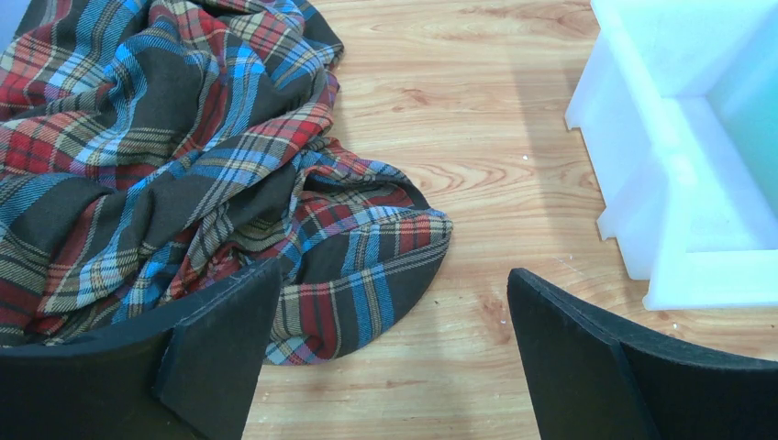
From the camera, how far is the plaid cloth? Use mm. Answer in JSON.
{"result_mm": 208}
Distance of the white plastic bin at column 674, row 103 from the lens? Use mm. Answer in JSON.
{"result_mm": 290}
